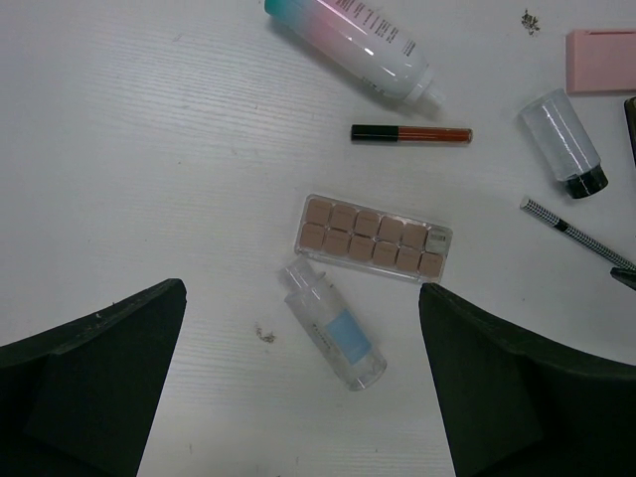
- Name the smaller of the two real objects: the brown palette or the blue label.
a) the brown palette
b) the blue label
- b)
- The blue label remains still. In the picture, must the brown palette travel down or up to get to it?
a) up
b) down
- b)
